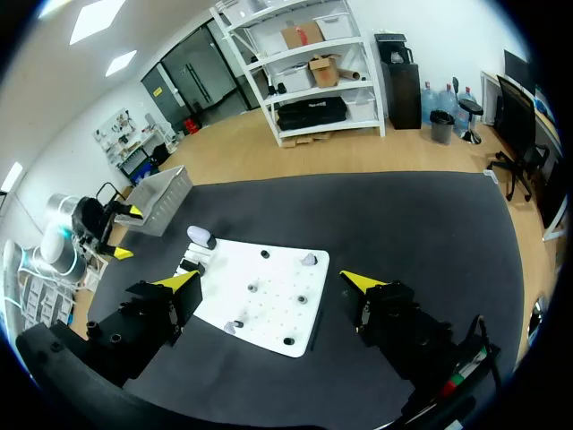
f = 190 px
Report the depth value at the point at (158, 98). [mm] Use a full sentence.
The point at (158, 98) appears at a camera distance of 3530 millimeters.

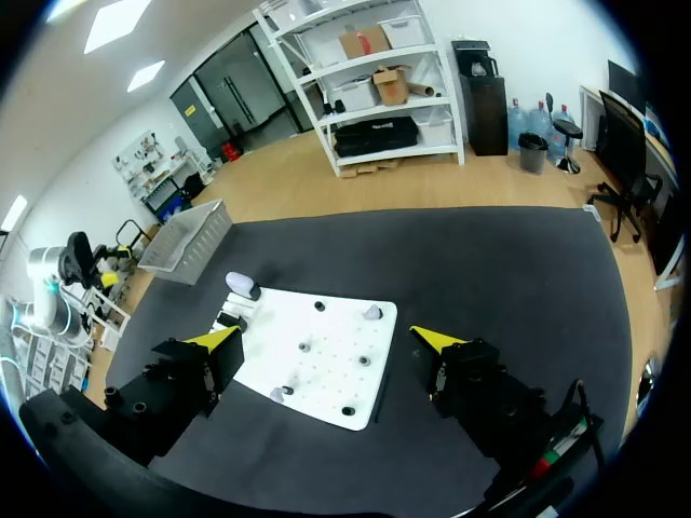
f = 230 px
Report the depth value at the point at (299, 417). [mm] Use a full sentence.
The point at (299, 417) appears at a camera distance of 219 millimeters.

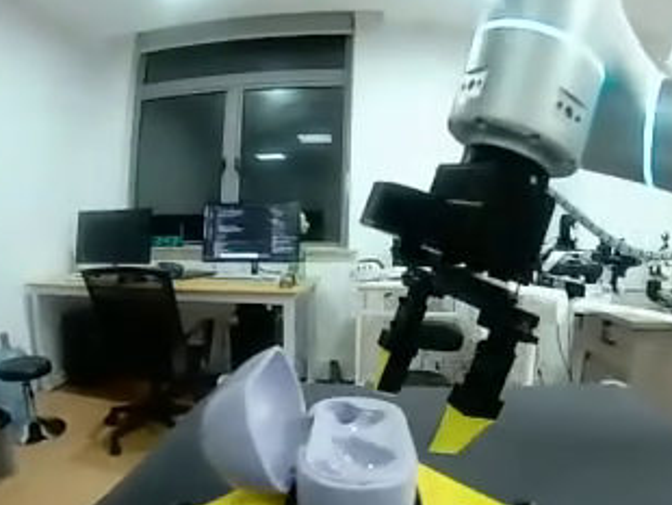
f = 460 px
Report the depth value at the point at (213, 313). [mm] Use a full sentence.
The point at (213, 313) appears at a camera distance of 2421 millimeters.

